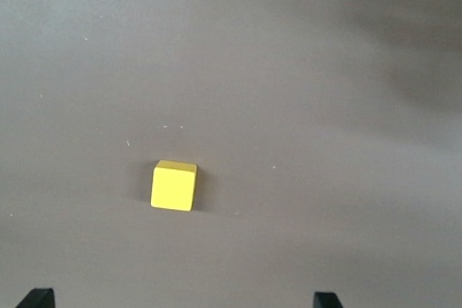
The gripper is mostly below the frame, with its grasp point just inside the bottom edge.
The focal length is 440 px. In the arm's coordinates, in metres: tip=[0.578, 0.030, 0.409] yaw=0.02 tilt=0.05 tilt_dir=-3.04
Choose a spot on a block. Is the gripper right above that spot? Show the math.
Block: pixel (171, 184)
Spot straight below the gripper: (223, 150)
Offset right in the picture ≈ -0.061 m
Offset up in the picture ≈ -0.035 m
Picture right, in the arm's axes = (cos(yaw), sin(yaw)) = (cos(0.02), sin(0.02)) = (1.000, 0.020)
Picture up, in the arm's axes = (-sin(yaw), cos(yaw)) = (-0.020, 1.000)
Move = offset right × picture right + offset up × picture up = -0.061 × (1.000, 0.020) + (-0.035) × (-0.020, 1.000) = (-0.060, -0.036) m
Goal = tip + move = (0.578, 0.030) + (-0.060, -0.036) = (0.518, -0.006) m
Length of the move = √((-0.060)² + (-0.036)²) = 0.070 m
Lined up (within 0.02 m)? 0.070 ≥ 0.02, so no
